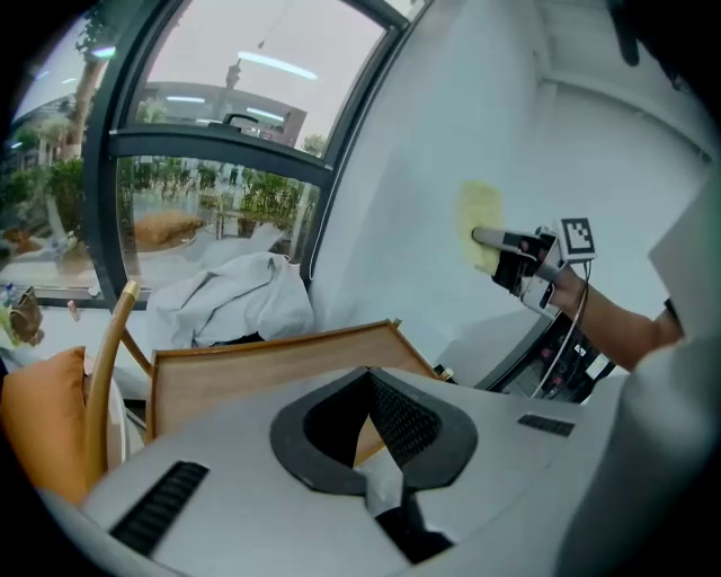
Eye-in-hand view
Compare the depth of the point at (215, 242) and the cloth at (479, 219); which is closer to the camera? the cloth at (479, 219)
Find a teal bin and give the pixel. no teal bin visible
